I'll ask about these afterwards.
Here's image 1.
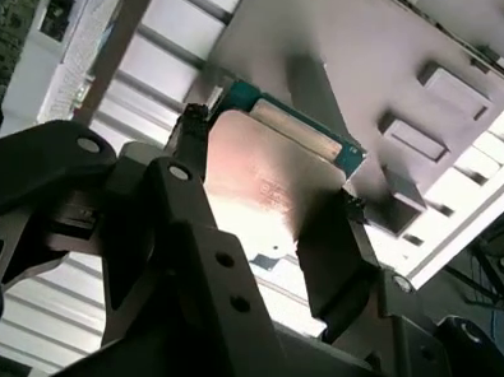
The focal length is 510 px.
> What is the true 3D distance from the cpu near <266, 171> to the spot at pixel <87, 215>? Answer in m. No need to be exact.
It comes to 0.06 metres.
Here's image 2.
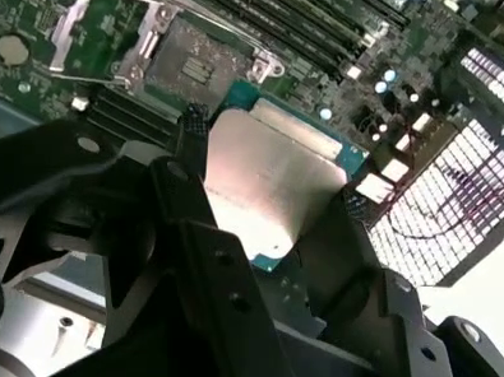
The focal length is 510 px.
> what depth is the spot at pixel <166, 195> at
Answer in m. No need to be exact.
Approximately 0.10 metres.
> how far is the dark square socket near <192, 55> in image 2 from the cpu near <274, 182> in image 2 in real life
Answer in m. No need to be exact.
Somewhere around 0.22 metres.
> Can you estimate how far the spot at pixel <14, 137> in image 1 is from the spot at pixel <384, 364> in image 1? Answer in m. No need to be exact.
My estimate is 0.08 metres.
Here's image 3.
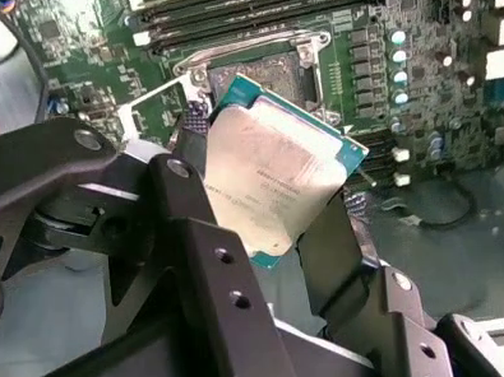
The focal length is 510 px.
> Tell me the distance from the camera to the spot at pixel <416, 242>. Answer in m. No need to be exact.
I'd say 0.33 metres.
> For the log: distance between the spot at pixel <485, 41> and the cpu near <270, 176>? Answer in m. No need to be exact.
About 0.24 metres, straight-line.
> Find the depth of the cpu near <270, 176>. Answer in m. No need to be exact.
0.14 metres, roughly.
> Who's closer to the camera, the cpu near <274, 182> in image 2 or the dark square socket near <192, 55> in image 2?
Pretty sure it's the cpu.
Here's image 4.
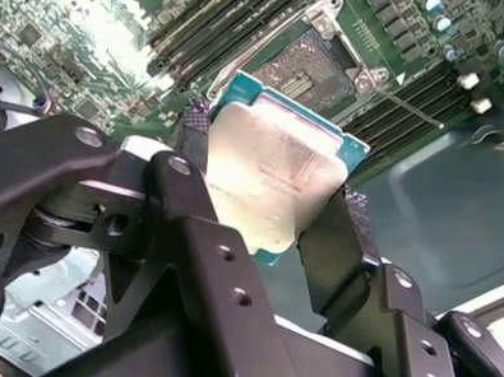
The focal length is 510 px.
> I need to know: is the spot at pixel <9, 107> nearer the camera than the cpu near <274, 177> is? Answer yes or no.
no
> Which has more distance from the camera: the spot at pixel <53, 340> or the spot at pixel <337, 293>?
The farther one is the spot at pixel <53, 340>.
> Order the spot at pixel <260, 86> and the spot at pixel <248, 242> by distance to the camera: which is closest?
The spot at pixel <260, 86> is the nearer one.
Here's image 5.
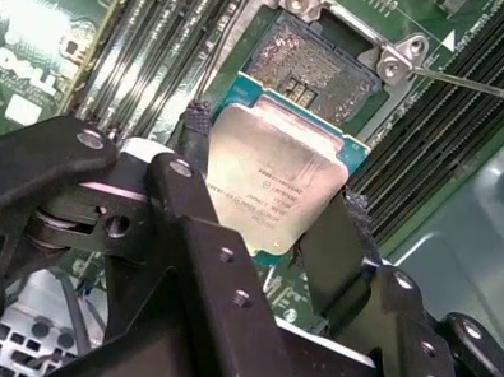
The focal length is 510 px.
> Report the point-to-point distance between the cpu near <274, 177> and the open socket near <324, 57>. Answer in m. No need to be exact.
Roughly 0.08 metres in a straight line.
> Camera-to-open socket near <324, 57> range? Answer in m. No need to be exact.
Depth: 0.21 metres.
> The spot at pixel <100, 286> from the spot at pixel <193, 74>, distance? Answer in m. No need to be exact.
Around 0.13 metres, point to point.
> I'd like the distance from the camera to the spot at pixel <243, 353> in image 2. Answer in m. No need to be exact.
The depth is 0.07 metres.
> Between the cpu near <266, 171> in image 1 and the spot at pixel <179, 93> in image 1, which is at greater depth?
The spot at pixel <179, 93> in image 1.
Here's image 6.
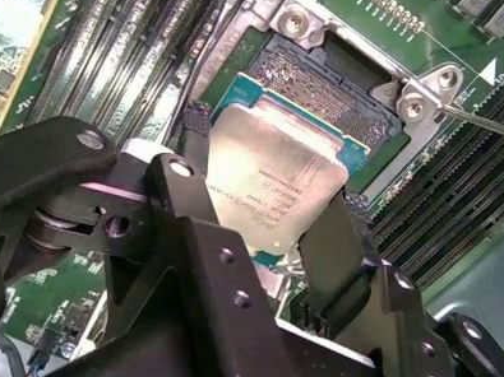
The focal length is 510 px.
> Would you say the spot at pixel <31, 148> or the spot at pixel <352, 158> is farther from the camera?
The spot at pixel <352, 158> is deeper.
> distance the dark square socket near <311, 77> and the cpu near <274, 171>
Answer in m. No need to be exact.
That's roughly 0.03 metres.
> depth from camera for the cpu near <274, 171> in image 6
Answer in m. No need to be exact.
0.15 metres.
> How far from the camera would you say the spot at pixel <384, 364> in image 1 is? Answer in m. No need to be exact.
Close to 0.09 metres.
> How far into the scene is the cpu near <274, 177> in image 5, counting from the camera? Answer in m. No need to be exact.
0.15 metres from the camera.
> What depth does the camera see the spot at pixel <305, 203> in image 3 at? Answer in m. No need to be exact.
0.15 metres from the camera.
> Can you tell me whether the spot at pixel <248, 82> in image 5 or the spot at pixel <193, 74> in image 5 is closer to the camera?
The spot at pixel <248, 82> in image 5 is closer to the camera.
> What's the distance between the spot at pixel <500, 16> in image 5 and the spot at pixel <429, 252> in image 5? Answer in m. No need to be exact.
My estimate is 0.10 metres.
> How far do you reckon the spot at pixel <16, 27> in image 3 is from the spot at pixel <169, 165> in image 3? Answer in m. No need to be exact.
It's about 0.26 metres.
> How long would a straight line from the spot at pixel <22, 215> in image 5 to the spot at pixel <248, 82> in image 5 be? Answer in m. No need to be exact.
0.07 metres or so.
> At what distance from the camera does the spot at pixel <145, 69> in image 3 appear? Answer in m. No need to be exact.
About 0.34 metres from the camera.
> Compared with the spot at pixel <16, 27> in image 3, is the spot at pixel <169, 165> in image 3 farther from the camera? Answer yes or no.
no
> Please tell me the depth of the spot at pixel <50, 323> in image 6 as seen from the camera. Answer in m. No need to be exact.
Roughly 0.21 metres from the viewpoint.
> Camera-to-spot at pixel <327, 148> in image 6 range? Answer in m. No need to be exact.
That's 0.15 metres.
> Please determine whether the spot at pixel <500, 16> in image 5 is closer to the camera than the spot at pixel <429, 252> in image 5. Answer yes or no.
yes
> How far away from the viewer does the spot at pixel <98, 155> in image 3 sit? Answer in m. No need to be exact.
Estimated at 0.10 metres.
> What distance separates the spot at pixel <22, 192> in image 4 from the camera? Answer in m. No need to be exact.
About 0.08 metres.
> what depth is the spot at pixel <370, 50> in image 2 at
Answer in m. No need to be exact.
Roughly 0.34 metres.
